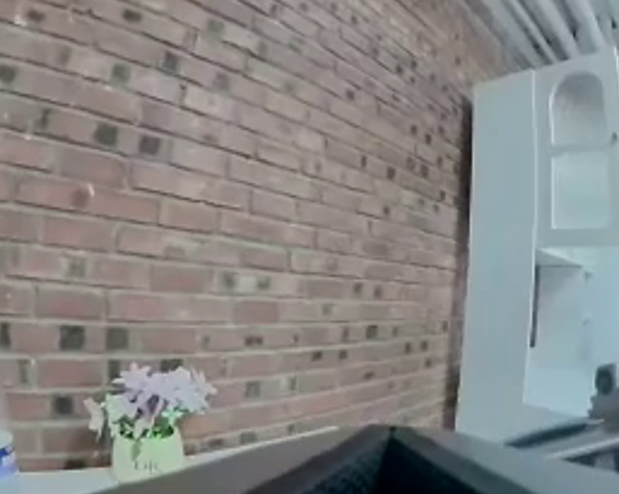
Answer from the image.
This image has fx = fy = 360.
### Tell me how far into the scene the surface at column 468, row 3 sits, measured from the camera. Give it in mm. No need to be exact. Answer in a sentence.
The distance from the camera to the surface at column 468, row 3 is 1396 millimeters.

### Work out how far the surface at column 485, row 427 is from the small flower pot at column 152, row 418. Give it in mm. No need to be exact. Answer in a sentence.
The Euclidean distance from the surface at column 485, row 427 to the small flower pot at column 152, row 418 measures 1024 millimeters.

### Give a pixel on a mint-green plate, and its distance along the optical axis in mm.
There isn't a mint-green plate in this view.

